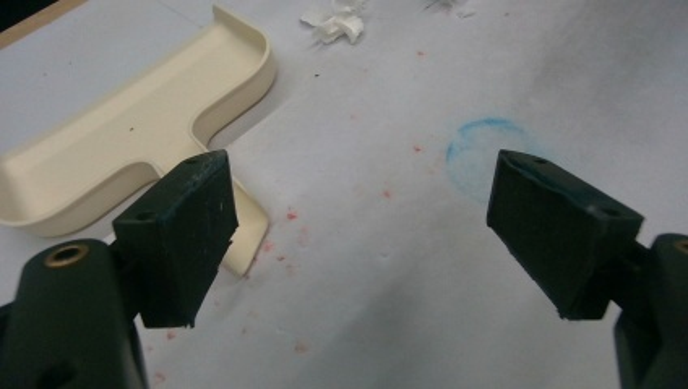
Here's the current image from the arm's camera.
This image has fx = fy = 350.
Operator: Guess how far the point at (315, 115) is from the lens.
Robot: Maybe 19.6 cm.
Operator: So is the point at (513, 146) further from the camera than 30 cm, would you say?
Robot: No
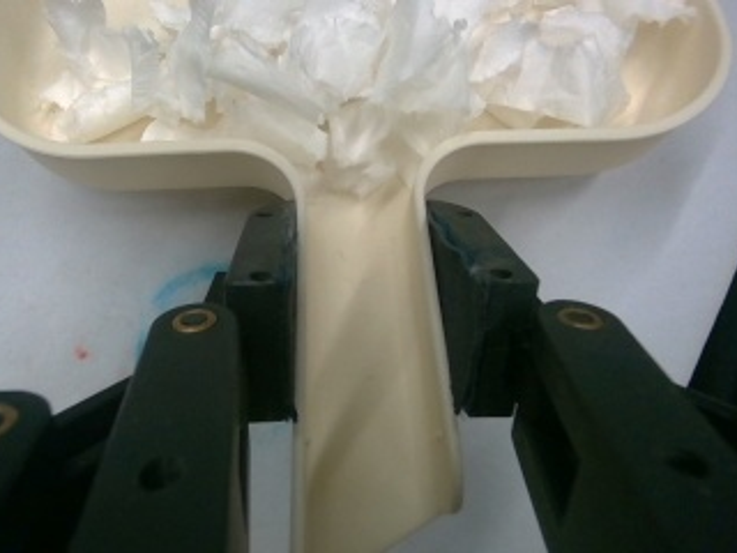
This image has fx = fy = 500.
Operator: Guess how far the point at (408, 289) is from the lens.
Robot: Maybe 9.8 cm.
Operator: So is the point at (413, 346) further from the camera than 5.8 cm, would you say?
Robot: Yes
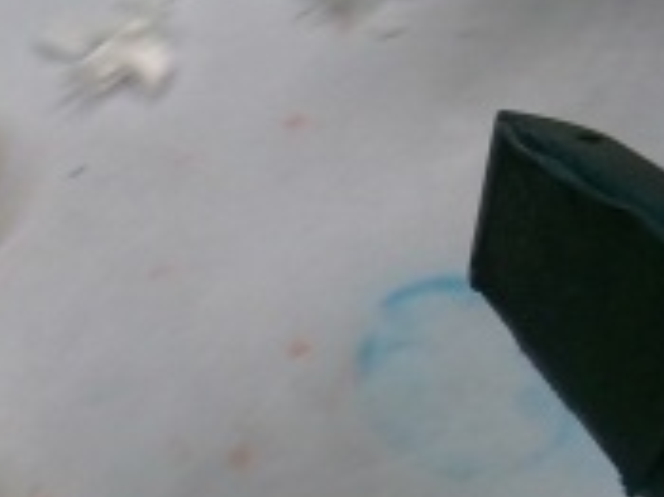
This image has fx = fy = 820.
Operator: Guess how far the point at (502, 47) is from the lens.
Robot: Maybe 25.1 cm.
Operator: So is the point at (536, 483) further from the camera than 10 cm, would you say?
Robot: Yes
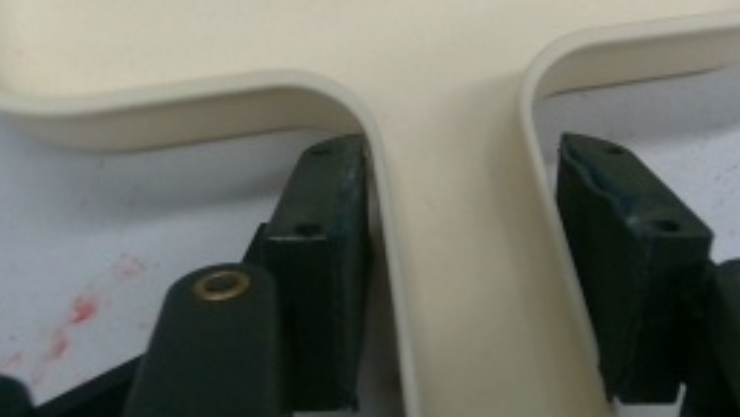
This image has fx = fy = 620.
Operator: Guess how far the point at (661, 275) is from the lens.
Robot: Maybe 6.9 cm.
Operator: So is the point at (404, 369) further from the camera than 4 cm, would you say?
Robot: Yes
